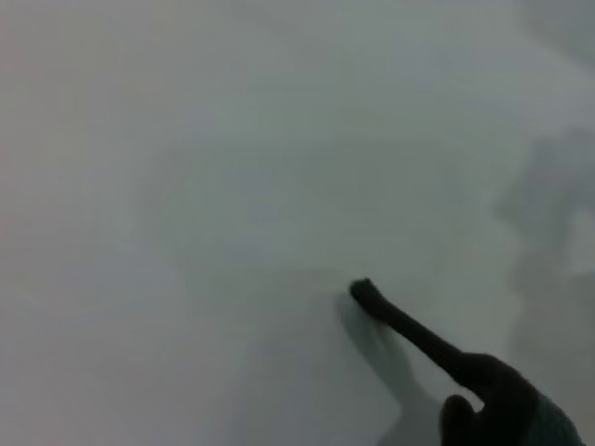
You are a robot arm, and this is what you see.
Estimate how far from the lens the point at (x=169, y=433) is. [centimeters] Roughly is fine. I'd estimate 22 cm.
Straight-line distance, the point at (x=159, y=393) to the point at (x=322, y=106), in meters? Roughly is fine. I get 0.11 m.
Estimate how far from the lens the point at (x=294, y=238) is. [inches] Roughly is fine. Roughly 10 in from the viewpoint.
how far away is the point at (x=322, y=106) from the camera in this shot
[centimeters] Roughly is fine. The depth is 29 cm.
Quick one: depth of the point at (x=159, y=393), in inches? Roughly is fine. Estimated at 9 in.
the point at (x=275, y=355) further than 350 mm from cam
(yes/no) No
